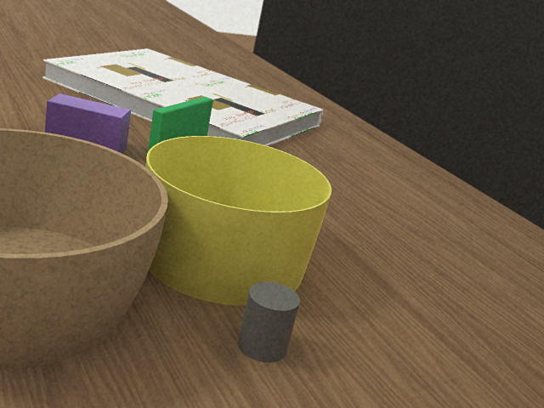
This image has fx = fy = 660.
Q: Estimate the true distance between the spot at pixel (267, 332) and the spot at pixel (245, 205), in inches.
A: 5.2 in.
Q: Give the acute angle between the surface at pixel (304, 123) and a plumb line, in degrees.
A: 0 deg.
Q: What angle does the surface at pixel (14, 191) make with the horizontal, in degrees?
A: 77 deg.
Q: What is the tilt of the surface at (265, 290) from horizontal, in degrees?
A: 0 deg.
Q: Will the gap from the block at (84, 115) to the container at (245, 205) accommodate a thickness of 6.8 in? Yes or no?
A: No.
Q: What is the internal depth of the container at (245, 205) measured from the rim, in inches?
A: 2.0 in.
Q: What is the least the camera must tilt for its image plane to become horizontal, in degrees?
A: 67 deg.
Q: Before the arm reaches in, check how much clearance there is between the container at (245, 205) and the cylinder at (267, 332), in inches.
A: 0.7 in.
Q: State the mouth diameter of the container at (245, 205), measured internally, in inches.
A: 3.8 in.
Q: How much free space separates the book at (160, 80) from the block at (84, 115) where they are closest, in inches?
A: 2.7 in.
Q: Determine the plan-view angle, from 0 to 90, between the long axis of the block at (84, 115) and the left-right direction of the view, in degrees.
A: 5 deg.
